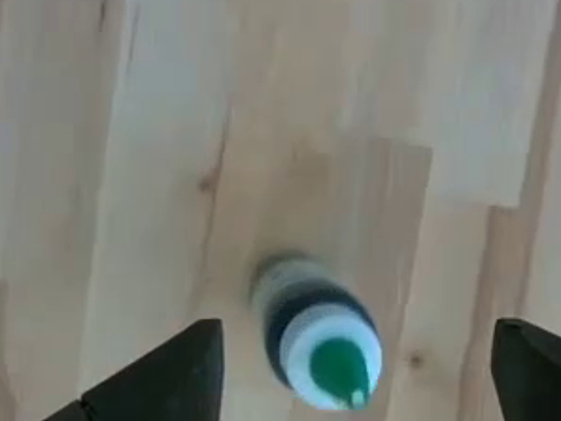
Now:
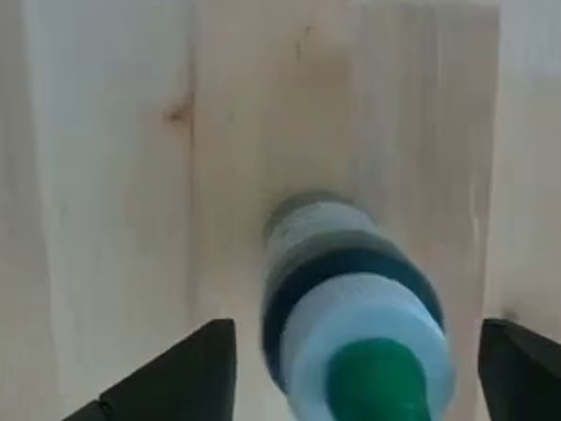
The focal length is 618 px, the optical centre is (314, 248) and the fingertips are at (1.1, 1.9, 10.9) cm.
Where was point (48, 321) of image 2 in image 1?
[80, 318]
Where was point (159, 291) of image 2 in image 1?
[168, 308]
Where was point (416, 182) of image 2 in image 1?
[365, 254]
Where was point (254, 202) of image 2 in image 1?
[251, 253]
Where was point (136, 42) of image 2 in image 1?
[186, 131]
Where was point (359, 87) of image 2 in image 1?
[335, 185]
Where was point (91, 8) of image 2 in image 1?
[159, 102]
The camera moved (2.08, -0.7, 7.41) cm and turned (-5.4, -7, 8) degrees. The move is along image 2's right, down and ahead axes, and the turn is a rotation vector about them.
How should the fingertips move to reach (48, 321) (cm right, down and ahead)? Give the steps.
Same point in image 1: (80, 318)
Lens distortion: small
Corrected for the turn = (80, 318) rotated by (5.4, 7, -8) degrees = (172, 283)
Shift in x = 172 - 48 = 124 px
Pixels from centre = 172 - 314 = -142 px
Depth = (focal length × move right - pixels from centre × move ahead) / shift = (618 × 2.08 - (-142) × 7.41) / 124 = (1285.44 - (-1052.22)) / 124 = 2337.66 / 124 = 18.9 cm
Right of the camera = (x - centre x) × depth / focal length = (48 - 314) × 18.9 / 618 = -8.1 cm
Down from the camera = (y - centre y) × depth / focal length = (321 - 248) × 18.9 / 618 = 2.2 cm
Offset = (right, down, depth) - fingertips = (-8.1, 2.2, 18.9) - (1.1, 1.9, 10.9) = (-9.2, 0.3, 8.0) cm
Would the fingertips close on that exact spot? no
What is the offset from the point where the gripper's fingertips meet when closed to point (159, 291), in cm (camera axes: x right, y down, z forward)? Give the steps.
Same point in image 1: (168, 308)
Lens distortion: small
Corrected for the turn = (168, 308) rotated by (5.4, 7, -8) degrees = (252, 263)
Shift in x = 252 - 159 = 93 px
Pixels from centre = 252 - 314 = -62 px
Depth = (focal length × move right - pixels from centre × move ahead) / shift = (618 × 2.08 - (-62) × 7.41) / 93 = (1285.44 - (-459.42)) / 93 = 1744.86 / 93 = 18.8 cm
Right of the camera = (x - centre x) × depth / focal length = (159 - 314) × 18.8 / 618 = -4.7 cm
Down from the camera = (y - centre y) × depth / focal length = (291 - 248) × 18.8 / 618 = 1.3 cm
Offset = (right, down, depth) - fingertips = (-4.7, 1.3, 18.8) - (1.1, 1.9, 10.9) = (-5.8, -0.6, 7.9) cm
Would the fingertips close on that exact spot? no
